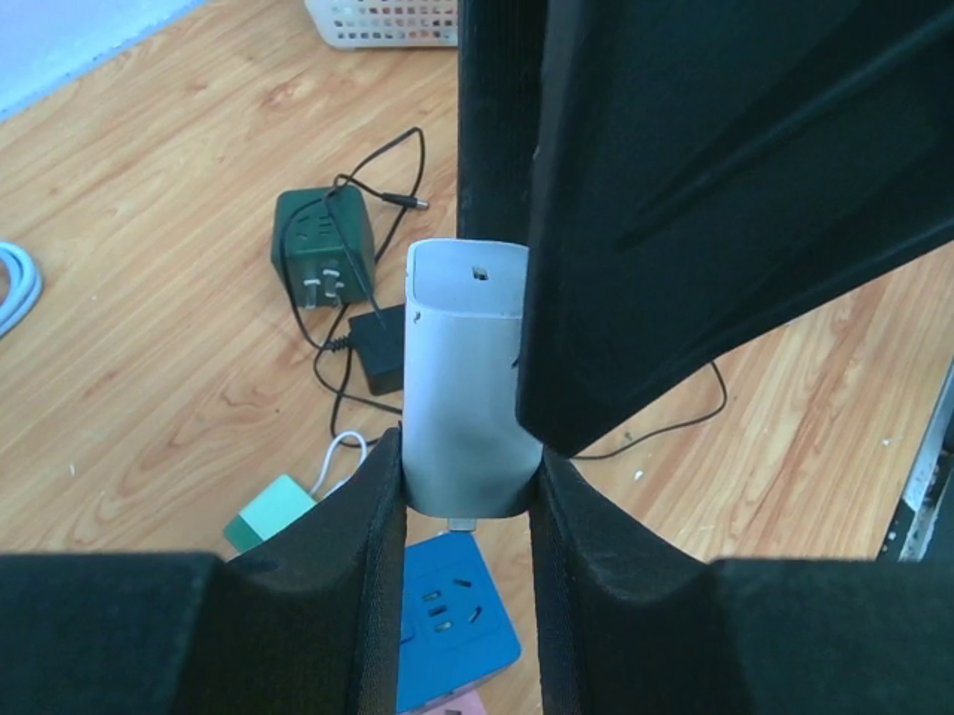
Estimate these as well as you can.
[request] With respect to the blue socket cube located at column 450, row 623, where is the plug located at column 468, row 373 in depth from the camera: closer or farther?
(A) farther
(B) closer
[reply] (B)
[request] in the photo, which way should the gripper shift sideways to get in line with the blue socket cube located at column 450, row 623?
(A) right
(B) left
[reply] (B)
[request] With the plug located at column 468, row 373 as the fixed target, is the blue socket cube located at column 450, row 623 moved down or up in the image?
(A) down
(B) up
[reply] (B)
